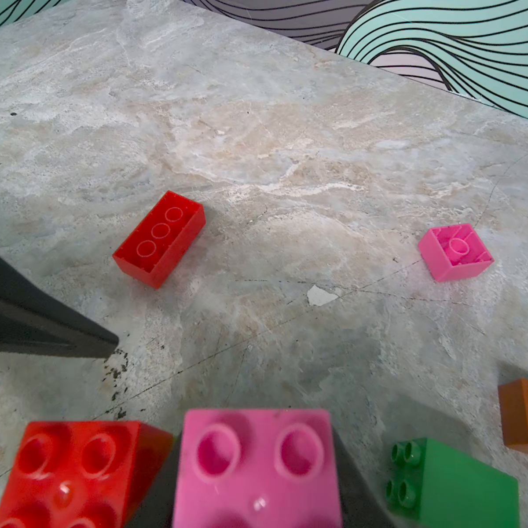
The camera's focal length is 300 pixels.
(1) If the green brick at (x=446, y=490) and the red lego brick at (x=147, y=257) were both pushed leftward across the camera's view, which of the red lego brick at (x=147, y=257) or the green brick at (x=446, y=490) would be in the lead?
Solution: The red lego brick.
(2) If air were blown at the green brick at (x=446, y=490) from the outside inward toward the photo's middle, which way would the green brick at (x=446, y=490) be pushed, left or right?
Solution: Left.
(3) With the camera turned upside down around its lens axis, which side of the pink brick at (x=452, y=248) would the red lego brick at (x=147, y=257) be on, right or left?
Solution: Right.
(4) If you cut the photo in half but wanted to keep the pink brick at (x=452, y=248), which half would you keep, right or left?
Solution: Right.
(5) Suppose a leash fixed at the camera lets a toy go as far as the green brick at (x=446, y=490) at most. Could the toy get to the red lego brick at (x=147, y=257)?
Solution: No.
